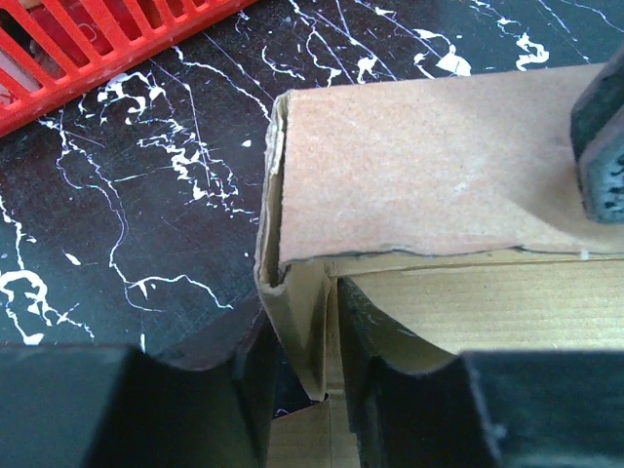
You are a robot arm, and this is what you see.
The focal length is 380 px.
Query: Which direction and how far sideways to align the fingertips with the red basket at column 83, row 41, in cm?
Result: It's 12.0 cm to the left.
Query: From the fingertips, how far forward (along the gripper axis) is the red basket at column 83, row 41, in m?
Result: Roughly 0.124 m ahead of the tips.
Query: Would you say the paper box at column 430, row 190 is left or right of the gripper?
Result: I'd say right.
